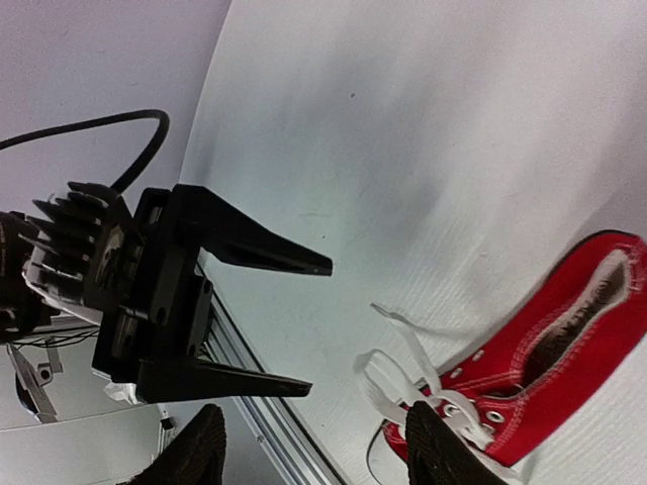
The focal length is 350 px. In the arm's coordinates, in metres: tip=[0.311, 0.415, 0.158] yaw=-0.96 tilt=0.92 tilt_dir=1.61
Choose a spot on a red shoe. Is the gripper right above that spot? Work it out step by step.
Red shoe: pixel (560, 348)
Where the gripper would land: (501, 317)
Error right in the image ≈ 0.049 m
Error up in the image ≈ 0.002 m
Image right, in the arm's axes = (cos(yaw), sin(yaw)) = (cos(-0.96), sin(-0.96)) = (0.574, -0.819)
Image up, in the arm's axes = (-sin(yaw), cos(yaw)) = (0.819, 0.574)
Move = error right × image right + error up × image up = 0.049 × (0.574, -0.819) + 0.002 × (0.819, 0.574) = (0.030, -0.039) m
Goal = tip + move = (0.311, 0.415) + (0.030, -0.039) = (0.341, 0.376) m
Length of the move = √(0.030² + (-0.039)²) = 0.049 m
Lined up (within 0.02 m)? 0.049 ≥ 0.02, so no
